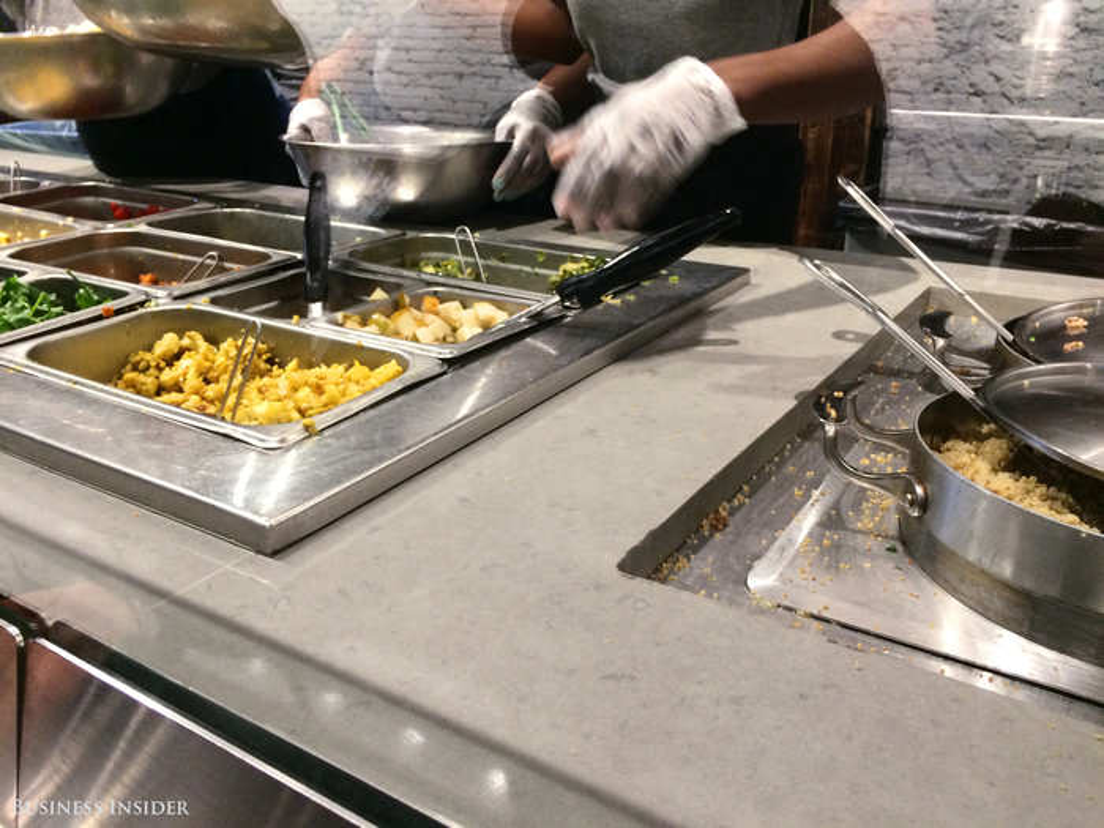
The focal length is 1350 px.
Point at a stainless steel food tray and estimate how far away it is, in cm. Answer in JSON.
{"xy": [357, 300], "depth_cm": 137.8}
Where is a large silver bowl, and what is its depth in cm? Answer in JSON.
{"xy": [406, 172], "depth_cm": 152.5}
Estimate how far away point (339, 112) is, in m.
1.73
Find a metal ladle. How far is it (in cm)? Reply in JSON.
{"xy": [920, 254], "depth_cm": 111.7}
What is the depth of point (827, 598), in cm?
92.9
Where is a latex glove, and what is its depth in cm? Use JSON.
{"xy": [641, 145], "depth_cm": 131.2}
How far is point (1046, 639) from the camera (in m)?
0.88
